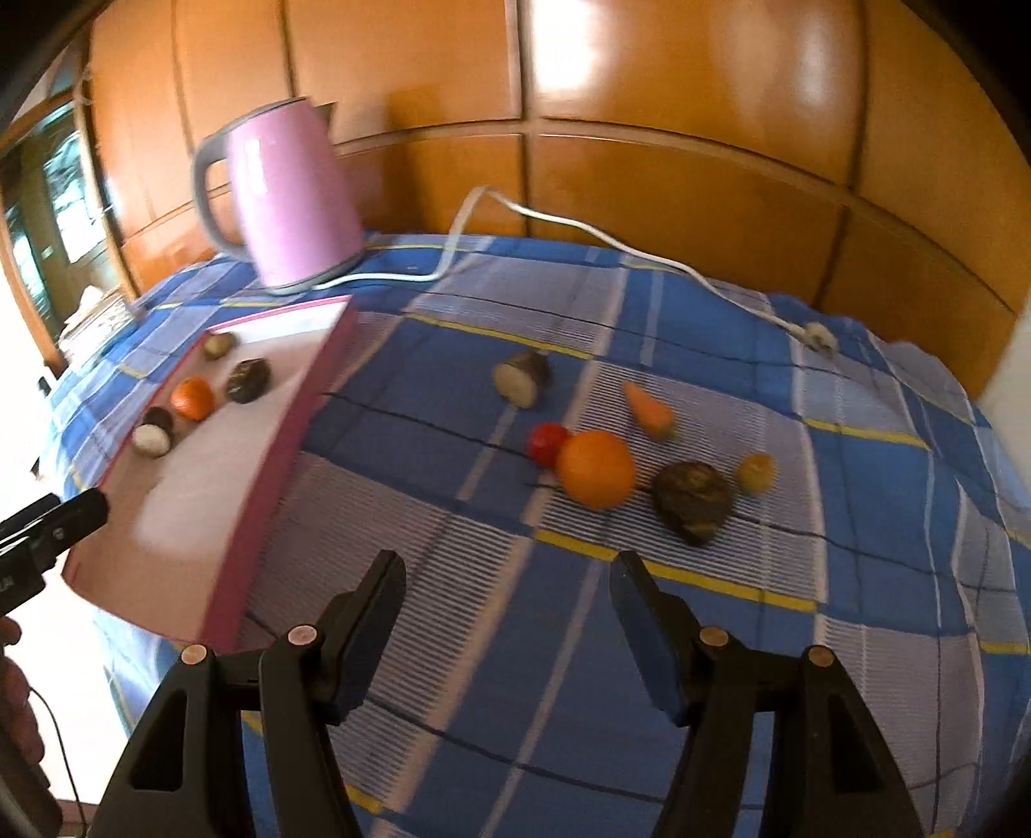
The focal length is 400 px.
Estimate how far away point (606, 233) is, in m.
0.42
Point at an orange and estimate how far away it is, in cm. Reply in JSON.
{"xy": [594, 468], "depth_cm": 18.7}
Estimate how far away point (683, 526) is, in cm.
17.9
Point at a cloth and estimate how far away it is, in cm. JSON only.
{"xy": [452, 309], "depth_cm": 33.7}
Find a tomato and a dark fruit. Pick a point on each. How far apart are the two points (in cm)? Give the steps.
Tomato: pixel (547, 444), depth ≈ 21.5 cm
Dark fruit: pixel (693, 502), depth ≈ 17.8 cm
Difference across the image ≈ 7.5 cm
Depth difference = 21.5 − 17.8 = 3.7 cm
Distance = √(difference across the image² + depth difference²) = √(7.5² + 3.7²) = 8.4 cm
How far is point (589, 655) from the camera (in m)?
0.15
